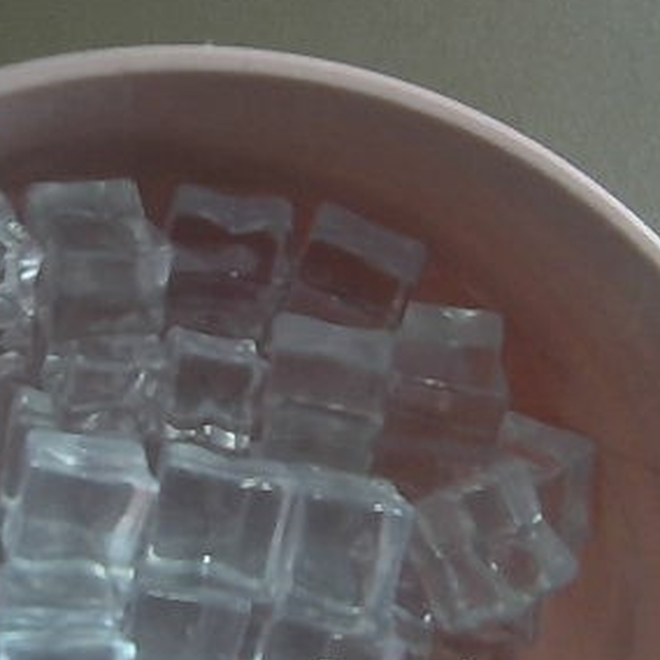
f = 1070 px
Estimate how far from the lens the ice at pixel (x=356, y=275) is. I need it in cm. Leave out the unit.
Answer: 20.5
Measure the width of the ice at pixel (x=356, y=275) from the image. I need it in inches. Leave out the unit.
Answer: 0.9
